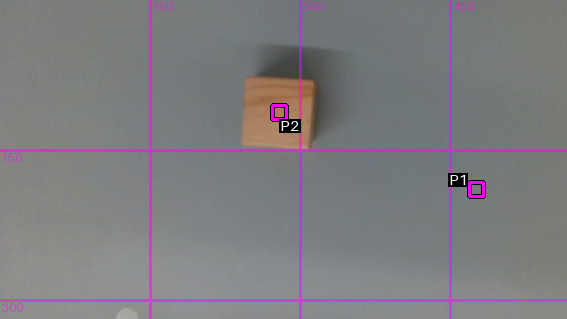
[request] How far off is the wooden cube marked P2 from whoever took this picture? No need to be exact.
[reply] 0.38 metres from the camera.
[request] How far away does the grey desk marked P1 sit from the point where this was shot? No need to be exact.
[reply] I'd say 0.43 metres.
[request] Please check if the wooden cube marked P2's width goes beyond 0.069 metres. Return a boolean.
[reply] false
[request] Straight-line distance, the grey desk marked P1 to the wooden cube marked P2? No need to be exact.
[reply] Looks like 0.15 metres.
